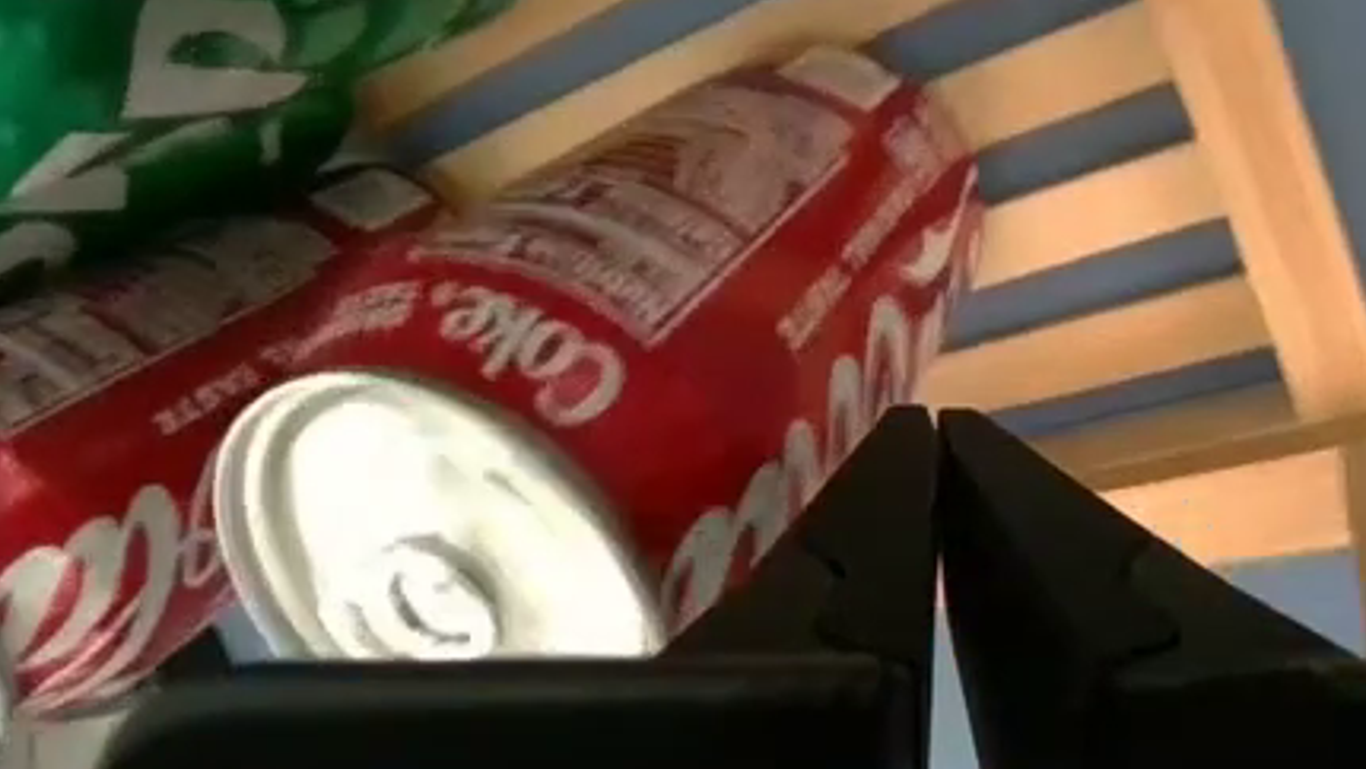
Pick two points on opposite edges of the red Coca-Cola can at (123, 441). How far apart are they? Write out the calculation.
True size ≈ 6.4 cm
Opposite edges: (62, 285), (199, 631)
Size in the image = sqrt((199 - 62)^2 + (631 - 285)^2) = 372 px
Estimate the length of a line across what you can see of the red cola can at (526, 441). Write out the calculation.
True size ≈ 12.7 cm
Opposite edges: (238, 586), (980, 215)
Size in the image = sqrt((980 - 238)^2 + (586 - 215)^2) = 830 px
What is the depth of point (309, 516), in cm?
12.2
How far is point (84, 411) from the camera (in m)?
0.160
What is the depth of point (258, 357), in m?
0.183
